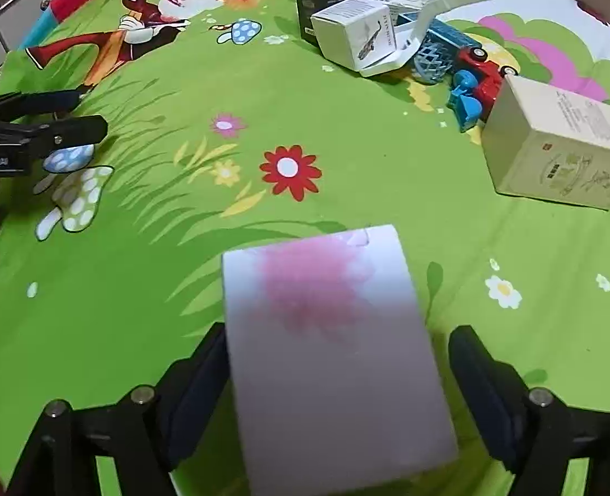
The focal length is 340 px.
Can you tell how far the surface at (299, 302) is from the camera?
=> About 99 mm
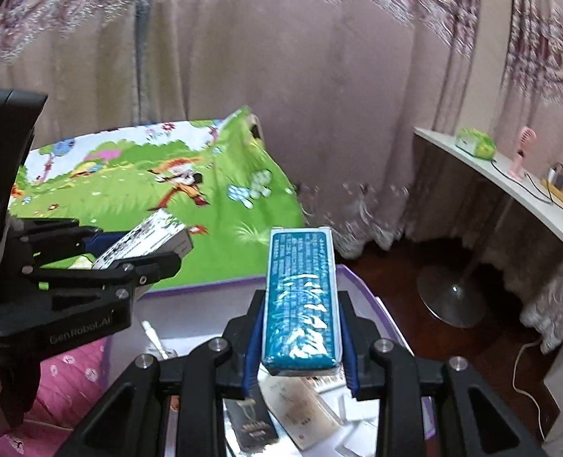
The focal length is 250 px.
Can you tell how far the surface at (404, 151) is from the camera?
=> About 838 mm
